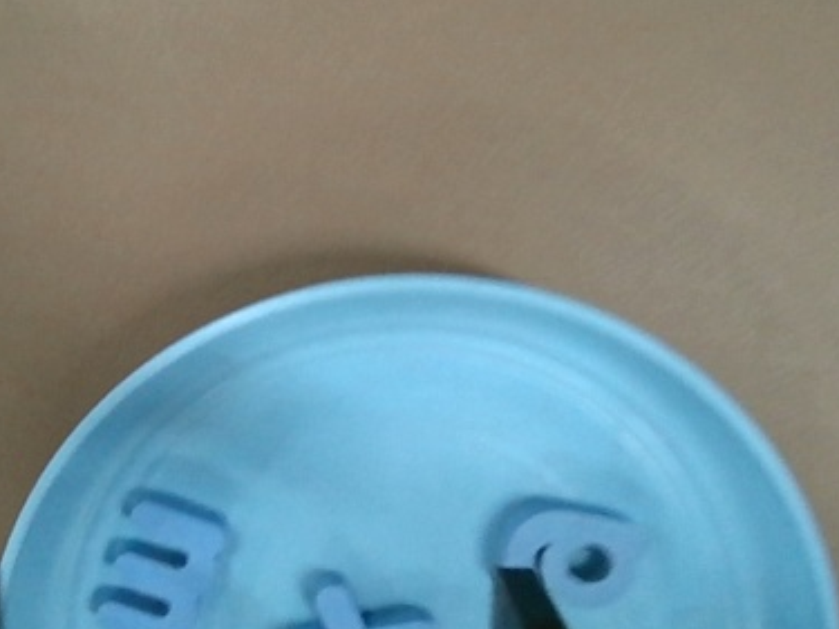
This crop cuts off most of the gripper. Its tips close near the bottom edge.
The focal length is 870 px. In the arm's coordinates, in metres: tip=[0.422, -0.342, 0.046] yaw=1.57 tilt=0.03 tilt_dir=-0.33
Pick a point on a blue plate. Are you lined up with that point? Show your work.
Blue plate: pixel (247, 562)
Spot straight below the gripper: (262, 510)
Offset right in the picture ~ -0.004 m
Offset up in the picture ~ -0.014 m
Picture right, in the arm's axes = (cos(yaw), sin(yaw)) = (cos(1.57), sin(1.57)) = (0.001, 1.000)
Picture up, in the arm's axes = (-sin(yaw), cos(yaw)) = (-1.000, 0.001)
Move = offset right * picture right + offset up * picture up = -0.004 * (0.001, 1.000) + (-0.014) * (-1.000, 0.001) = (0.014, -0.004) m
Target = tip + move = (0.422, -0.342) + (0.014, -0.004) = (0.436, -0.346) m
Distance to move = sqrt(0.014**2 + (-0.004)**2) = 0.015 m
Lined up (within 0.02 m)? 0.015 < 0.02, so yes
